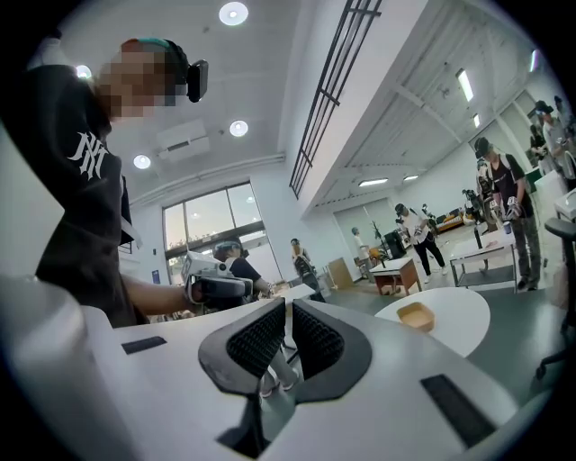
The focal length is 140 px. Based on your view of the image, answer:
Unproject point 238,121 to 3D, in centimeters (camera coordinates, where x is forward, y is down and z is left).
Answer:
(289.9, -299.4, 129.4)

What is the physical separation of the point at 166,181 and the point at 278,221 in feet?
12.894

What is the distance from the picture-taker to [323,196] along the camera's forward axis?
13.192ft

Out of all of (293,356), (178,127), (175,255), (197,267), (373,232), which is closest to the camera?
(197,267)

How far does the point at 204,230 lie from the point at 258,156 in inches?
119.27

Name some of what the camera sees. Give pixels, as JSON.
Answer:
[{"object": "container", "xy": [417, 315]}]

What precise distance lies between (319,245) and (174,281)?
184.82 inches

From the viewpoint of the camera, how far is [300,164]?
3.473 metres

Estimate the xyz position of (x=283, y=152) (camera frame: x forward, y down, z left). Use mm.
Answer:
(4406, -2885, 146)

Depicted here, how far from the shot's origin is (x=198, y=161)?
3632mm

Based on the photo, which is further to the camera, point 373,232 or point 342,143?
point 373,232

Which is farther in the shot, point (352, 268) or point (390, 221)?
point (390, 221)

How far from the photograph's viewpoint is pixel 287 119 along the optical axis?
3.203 meters

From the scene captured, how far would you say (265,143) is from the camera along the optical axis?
4127mm

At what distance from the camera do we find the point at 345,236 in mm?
4632

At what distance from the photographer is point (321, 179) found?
8.677ft

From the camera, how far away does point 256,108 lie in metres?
2.924

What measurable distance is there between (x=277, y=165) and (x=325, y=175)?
111.17 inches
